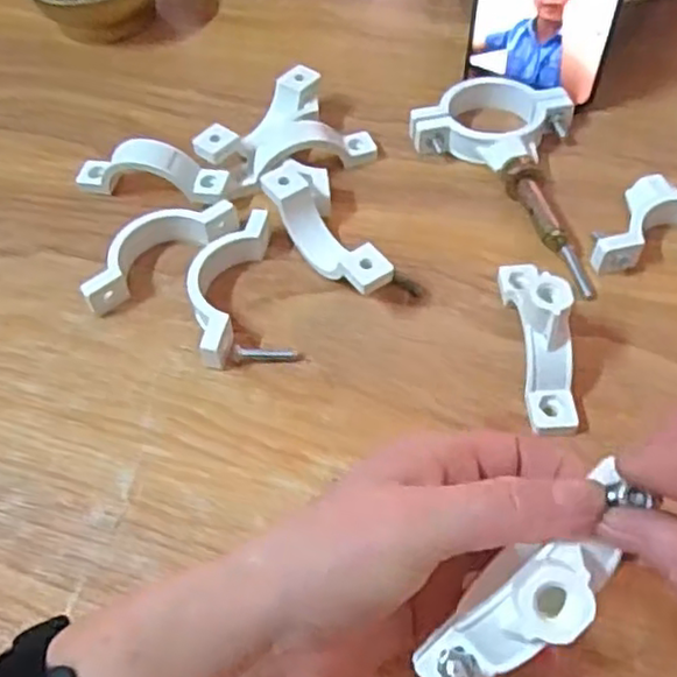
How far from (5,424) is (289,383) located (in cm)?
13.1

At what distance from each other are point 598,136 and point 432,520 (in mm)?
308

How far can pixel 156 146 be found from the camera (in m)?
0.402

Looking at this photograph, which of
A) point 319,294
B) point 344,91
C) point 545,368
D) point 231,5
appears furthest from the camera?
point 231,5

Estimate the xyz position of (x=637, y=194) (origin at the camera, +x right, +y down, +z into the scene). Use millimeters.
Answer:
(152, -74, 395)

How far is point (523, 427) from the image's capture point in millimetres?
334

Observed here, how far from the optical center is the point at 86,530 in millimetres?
307

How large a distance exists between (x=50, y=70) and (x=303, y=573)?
424 millimetres

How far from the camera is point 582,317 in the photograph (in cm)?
36.4

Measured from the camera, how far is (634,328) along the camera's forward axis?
0.360 metres

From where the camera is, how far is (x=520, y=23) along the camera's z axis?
42.3 cm

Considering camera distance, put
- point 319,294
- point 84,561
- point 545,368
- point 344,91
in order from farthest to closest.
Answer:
point 344,91 > point 319,294 > point 545,368 > point 84,561

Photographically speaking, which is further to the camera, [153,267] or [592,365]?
[153,267]

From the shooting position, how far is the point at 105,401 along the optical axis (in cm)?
34.1

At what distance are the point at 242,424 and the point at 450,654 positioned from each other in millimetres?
138

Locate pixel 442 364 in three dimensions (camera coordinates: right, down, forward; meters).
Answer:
(0.047, 0.012, 0.351)

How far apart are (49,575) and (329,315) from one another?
0.170 metres

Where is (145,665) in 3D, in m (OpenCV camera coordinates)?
(-0.056, 0.094, 0.215)

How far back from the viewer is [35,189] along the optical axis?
435 mm

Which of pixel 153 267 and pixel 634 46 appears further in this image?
pixel 634 46

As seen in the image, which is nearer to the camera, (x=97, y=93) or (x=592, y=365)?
(x=592, y=365)

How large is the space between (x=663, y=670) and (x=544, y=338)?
5.13 inches

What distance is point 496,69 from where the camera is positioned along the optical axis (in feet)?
1.463
